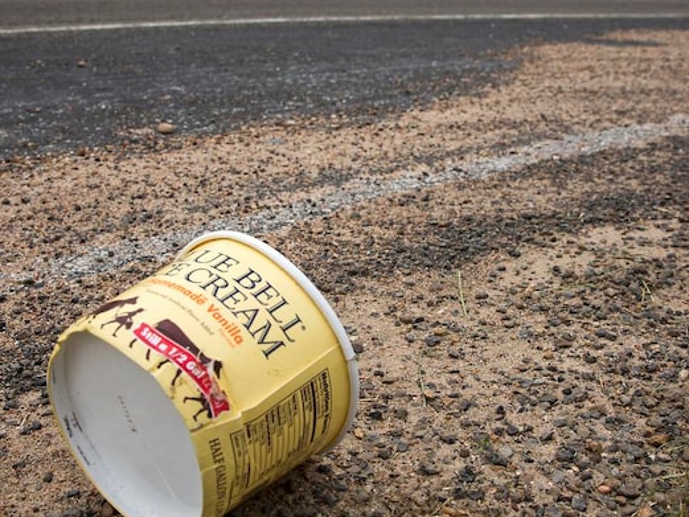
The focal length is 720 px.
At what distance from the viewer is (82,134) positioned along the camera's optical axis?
14.3 ft

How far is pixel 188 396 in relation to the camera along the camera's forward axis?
156 centimetres

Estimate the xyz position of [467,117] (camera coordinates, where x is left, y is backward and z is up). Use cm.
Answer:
(-89, -512, 102)

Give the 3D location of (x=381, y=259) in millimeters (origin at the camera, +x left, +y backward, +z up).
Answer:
(-161, -3117, -4)

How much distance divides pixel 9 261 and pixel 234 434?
178cm

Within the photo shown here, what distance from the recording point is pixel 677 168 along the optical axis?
14.1 feet

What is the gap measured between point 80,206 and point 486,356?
207cm

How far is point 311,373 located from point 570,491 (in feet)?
2.61

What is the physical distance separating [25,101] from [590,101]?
4254 mm

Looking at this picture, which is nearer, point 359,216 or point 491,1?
point 359,216

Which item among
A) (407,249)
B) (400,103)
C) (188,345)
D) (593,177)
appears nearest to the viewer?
(188,345)

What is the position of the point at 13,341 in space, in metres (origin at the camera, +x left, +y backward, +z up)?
(1.13, -2.49, -0.28)

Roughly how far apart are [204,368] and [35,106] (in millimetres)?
3936

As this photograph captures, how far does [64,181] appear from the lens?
146 inches

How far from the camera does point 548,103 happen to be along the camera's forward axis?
18.2 ft

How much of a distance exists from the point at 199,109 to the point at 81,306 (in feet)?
8.60

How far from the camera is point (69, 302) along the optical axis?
107 inches

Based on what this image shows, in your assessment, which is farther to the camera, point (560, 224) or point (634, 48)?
point (634, 48)

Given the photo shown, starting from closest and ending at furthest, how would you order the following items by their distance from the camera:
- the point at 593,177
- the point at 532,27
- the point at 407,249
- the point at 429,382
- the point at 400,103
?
the point at 429,382 → the point at 407,249 → the point at 593,177 → the point at 400,103 → the point at 532,27

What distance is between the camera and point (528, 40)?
870cm

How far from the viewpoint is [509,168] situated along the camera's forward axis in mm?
4164

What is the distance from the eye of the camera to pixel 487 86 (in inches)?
236
